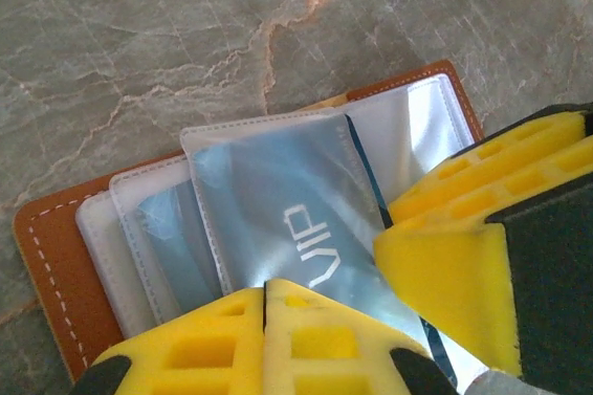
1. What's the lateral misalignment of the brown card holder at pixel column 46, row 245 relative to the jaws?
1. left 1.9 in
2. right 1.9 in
1. left 1.9 in
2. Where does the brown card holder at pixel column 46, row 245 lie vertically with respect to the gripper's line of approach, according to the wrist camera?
up 0.6 in
